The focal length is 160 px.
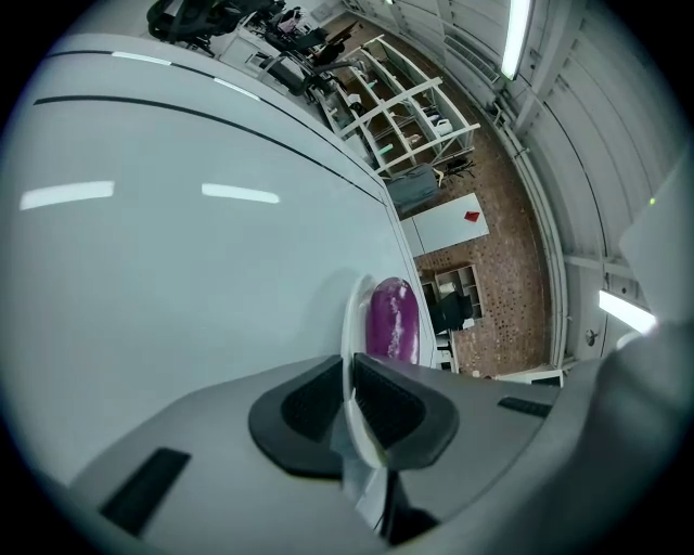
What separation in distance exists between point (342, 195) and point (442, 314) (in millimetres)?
1614

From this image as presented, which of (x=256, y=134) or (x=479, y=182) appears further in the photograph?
(x=479, y=182)

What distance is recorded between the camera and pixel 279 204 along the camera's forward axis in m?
0.110

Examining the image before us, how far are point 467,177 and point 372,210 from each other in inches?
101.40

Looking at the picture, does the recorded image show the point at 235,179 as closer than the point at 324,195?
Yes

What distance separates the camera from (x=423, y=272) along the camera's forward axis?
7.689 feet

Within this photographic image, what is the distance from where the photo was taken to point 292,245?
0.368 ft

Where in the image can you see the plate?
(351, 321)

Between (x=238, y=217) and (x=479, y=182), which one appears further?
(x=479, y=182)

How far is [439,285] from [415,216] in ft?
3.338

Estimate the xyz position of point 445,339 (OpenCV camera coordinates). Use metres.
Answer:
(1.421, 0.930, 2.088)

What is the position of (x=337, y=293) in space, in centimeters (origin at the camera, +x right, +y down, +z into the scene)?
(-0.8, 1.5, 14.1)

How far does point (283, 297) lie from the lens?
3.79 inches

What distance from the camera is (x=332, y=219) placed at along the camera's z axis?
0.538 ft

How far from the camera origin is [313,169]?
158 millimetres

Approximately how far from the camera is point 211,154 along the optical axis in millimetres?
69

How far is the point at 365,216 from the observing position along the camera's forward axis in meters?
0.245
